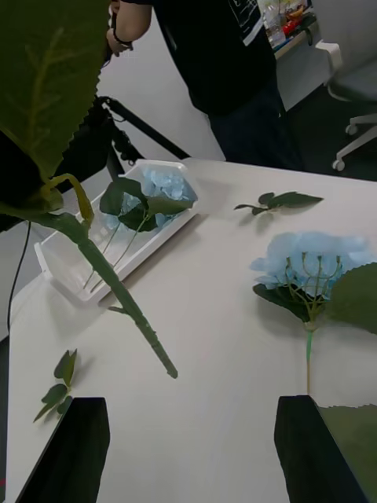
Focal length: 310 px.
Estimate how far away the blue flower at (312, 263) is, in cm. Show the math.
Actual size ≈ 7.6 cm
Endpoints: (309, 295), (317, 232)
Size in pixels = √((317 - 309)² + (295 - 232)²) = 64 px
Distance = focal length · actual size / size in pixels = 310 · 7.6 / 64 = 36.8 cm
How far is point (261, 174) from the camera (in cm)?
70.3
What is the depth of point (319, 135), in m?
2.193
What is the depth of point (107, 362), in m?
0.513
